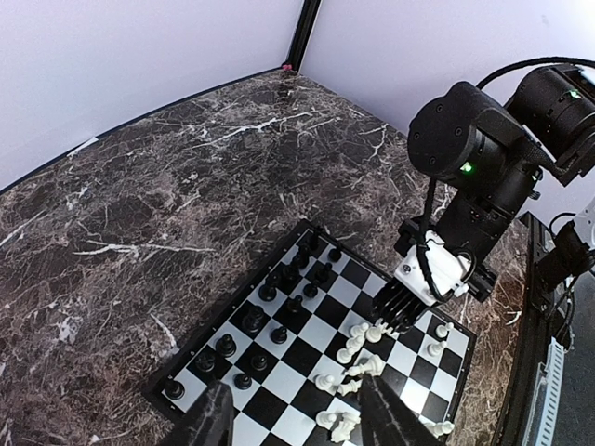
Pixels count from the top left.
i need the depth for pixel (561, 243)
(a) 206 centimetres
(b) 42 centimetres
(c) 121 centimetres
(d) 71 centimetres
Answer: b
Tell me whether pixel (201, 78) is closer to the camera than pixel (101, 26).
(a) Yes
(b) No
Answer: b
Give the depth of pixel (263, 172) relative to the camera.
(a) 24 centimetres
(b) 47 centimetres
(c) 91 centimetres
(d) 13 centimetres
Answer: b
